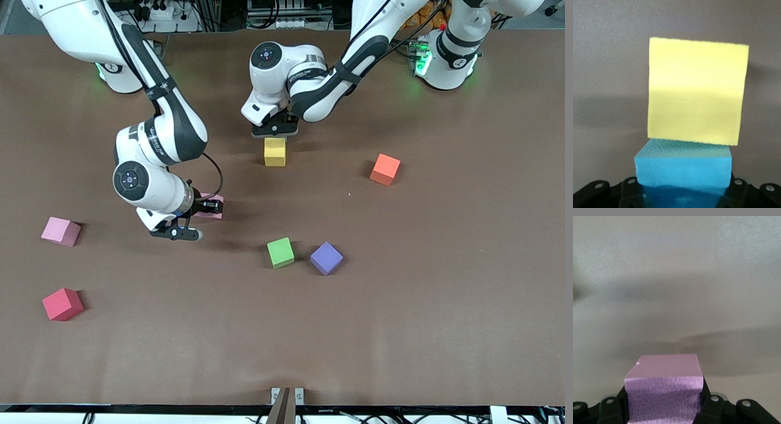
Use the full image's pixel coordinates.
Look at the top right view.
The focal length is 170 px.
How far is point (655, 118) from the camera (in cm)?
10.6
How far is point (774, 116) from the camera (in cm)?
16.1
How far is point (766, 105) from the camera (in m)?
0.159
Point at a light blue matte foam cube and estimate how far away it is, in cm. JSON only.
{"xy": [683, 169], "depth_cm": 10.7}
